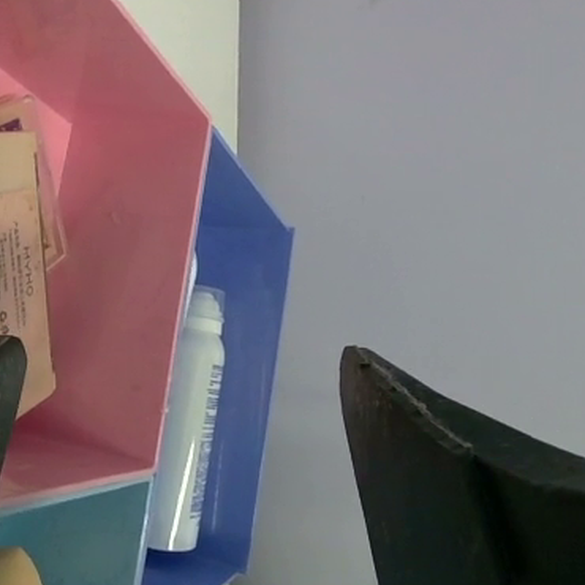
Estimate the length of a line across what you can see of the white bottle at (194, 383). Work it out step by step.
True size ≈ 15.7 cm
Edge pixels: (169, 551), (209, 289)
Size in pixels = √((209 - 169)² + (551 - 289)²) = 265 px
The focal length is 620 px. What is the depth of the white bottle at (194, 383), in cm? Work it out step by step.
Distance = focal length · true size / size in pixels = 620 · 15.7 / 265 = 36.7 cm
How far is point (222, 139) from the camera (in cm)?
27.8
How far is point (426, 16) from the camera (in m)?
0.48
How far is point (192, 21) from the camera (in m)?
0.41
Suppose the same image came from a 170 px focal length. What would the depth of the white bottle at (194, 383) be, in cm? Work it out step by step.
Distance = focal length · true size / size in pixels = 170 · 15.7 / 265 = 10.1 cm
